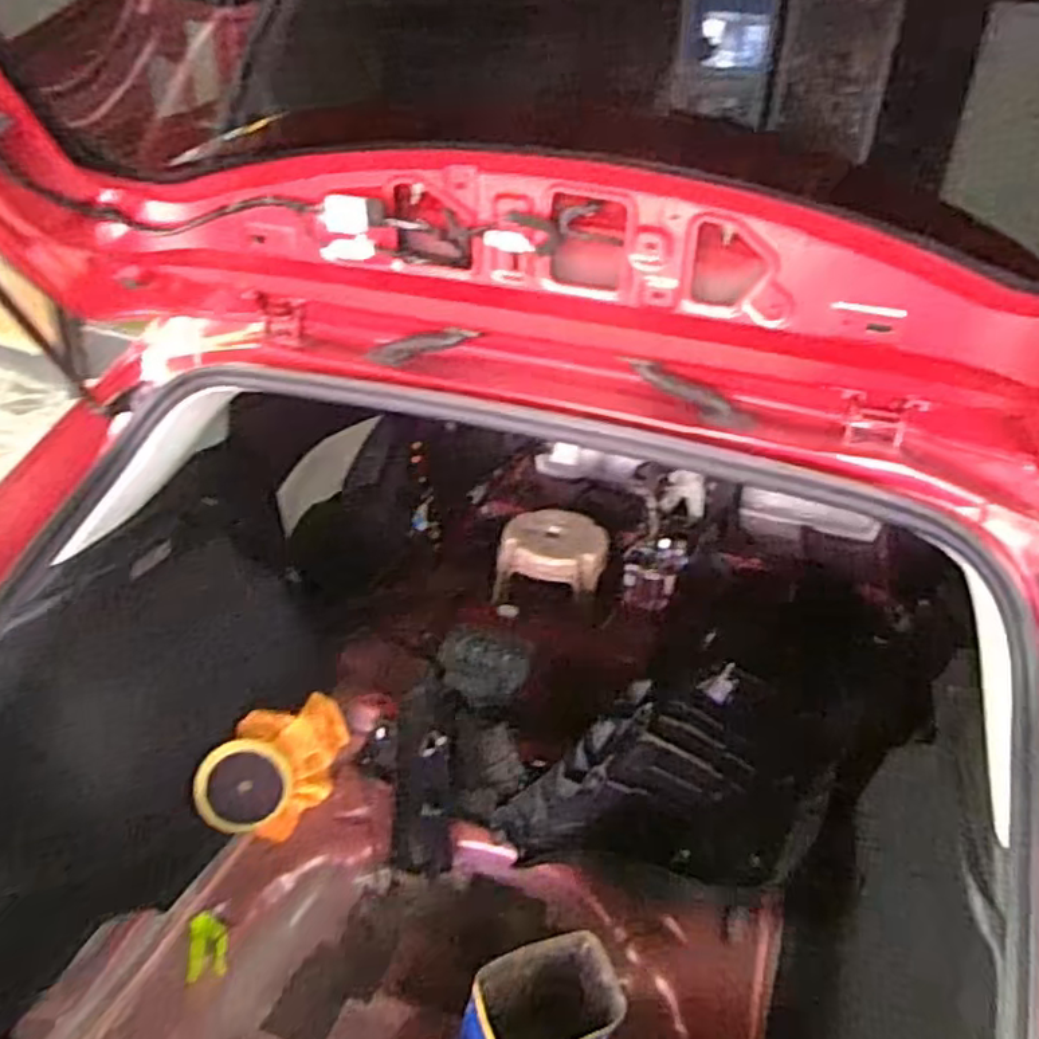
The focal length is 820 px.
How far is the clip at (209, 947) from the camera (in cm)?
125.4
